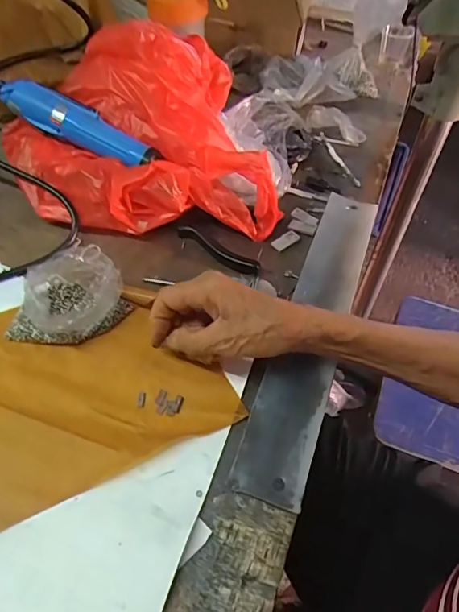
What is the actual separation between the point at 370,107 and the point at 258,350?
1.641 feet

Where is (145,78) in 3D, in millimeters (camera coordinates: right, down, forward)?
(-90, -243, 500)

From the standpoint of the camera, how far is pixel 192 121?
48.4 cm

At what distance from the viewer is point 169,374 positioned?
0.370 metres

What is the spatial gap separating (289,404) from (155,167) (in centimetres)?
25.1

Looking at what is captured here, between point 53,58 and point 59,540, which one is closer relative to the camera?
point 59,540

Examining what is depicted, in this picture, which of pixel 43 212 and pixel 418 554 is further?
pixel 43 212

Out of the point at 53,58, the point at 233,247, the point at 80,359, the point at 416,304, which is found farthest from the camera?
the point at 416,304

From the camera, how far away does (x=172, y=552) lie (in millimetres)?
283

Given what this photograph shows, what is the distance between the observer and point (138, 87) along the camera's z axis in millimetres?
490

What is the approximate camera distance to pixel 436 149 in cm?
67.7

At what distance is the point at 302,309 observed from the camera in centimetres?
33.4

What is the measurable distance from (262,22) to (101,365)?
0.614 meters

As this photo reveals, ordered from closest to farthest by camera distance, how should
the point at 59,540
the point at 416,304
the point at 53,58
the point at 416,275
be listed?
the point at 59,540
the point at 53,58
the point at 416,304
the point at 416,275

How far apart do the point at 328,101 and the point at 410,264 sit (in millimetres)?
887

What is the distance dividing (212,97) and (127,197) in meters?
0.159

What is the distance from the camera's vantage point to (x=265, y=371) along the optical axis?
0.369m

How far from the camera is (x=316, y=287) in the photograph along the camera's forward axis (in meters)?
0.421

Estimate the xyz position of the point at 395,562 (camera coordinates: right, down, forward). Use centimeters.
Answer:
(14.4, 22.2, 40.4)

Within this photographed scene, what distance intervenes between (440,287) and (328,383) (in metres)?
1.163

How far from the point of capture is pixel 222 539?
0.297 metres

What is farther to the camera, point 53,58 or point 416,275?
point 416,275

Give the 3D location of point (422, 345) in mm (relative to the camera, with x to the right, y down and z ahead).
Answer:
(138, 28, 335)
